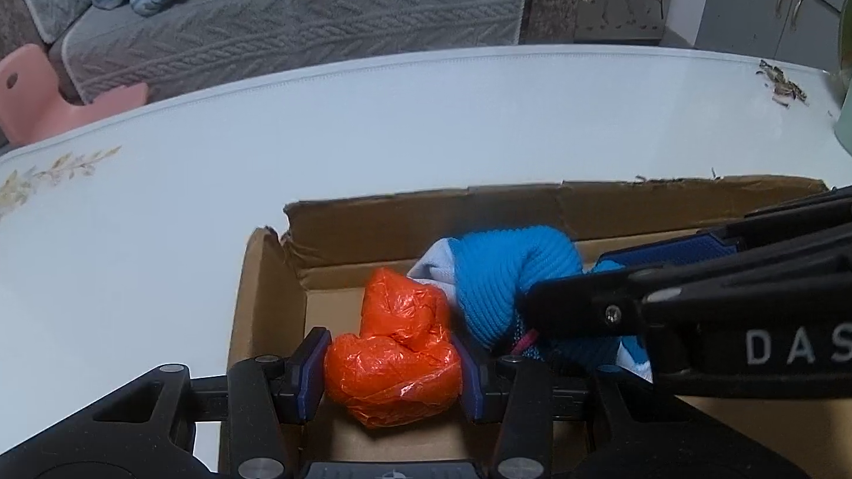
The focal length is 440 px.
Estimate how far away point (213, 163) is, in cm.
28.1
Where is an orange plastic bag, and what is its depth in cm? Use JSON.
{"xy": [393, 375], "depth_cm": 12.7}
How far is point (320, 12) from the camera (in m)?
0.87
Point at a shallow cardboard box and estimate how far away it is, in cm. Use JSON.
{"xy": [301, 282], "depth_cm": 19.1}
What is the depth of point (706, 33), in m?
1.07
